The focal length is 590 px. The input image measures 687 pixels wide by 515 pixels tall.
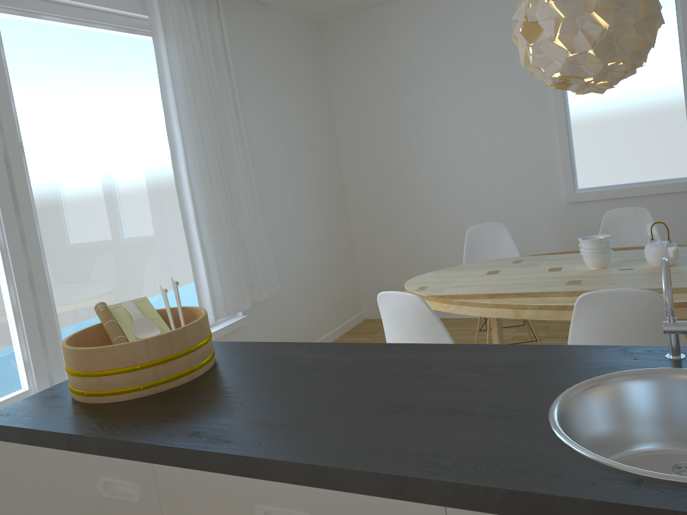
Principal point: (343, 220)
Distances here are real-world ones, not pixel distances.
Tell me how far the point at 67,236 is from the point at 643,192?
3.74 metres

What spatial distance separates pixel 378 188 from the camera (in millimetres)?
5237

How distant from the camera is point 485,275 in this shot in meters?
3.22

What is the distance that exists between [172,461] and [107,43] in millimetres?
2792

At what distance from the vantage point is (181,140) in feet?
11.5

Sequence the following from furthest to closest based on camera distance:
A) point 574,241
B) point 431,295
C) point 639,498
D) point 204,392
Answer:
point 574,241, point 431,295, point 204,392, point 639,498

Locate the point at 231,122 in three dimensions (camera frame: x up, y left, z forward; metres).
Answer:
(0.65, 0.74, 3.94)

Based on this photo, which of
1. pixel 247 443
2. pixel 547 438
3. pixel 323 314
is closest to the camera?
pixel 547 438

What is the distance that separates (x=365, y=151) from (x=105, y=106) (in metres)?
2.49

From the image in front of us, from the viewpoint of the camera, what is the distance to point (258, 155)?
429cm

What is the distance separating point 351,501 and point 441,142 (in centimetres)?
419

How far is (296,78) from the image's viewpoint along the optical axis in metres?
4.85

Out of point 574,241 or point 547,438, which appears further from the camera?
point 574,241

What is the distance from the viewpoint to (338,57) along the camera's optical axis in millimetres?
5229

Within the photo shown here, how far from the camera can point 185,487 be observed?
3.70 feet

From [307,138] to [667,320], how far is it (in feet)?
12.9

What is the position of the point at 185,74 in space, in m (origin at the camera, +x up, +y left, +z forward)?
(0.88, 0.95, 3.59)

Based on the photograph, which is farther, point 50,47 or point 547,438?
point 50,47

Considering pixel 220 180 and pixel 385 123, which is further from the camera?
pixel 385 123

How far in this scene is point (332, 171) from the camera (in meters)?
5.22

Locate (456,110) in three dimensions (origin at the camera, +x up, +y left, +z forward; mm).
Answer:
(884, -916, 4811)

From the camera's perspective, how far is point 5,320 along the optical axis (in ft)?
8.75

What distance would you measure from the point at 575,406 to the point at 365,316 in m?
4.44
